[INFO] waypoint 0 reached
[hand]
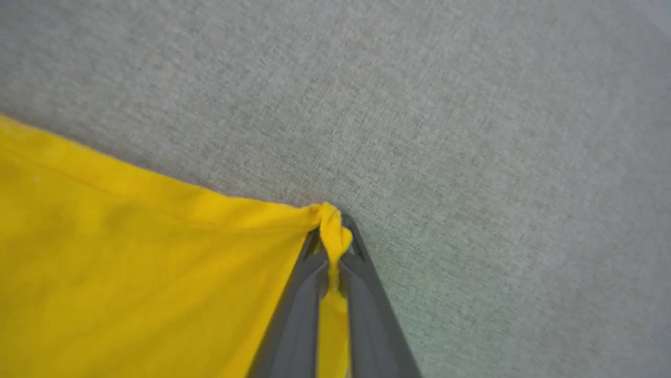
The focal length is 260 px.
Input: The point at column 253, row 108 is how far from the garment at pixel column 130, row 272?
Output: About 6.8 cm
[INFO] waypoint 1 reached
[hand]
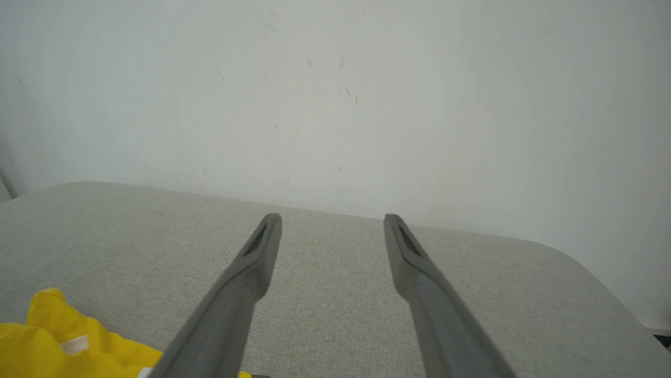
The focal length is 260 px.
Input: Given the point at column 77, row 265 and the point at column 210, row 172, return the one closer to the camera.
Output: The point at column 77, row 265
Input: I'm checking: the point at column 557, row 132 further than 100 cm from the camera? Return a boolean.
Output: False
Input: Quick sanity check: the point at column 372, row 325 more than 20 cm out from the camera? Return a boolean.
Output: True
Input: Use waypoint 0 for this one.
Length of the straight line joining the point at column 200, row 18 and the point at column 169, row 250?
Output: About 8.1 cm
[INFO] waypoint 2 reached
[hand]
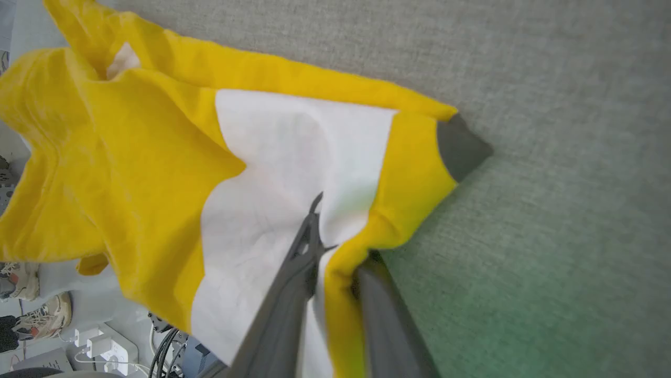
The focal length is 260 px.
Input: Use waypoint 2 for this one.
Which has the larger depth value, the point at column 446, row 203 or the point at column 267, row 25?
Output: The point at column 267, row 25
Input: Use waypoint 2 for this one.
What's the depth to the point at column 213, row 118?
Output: About 10.1 cm
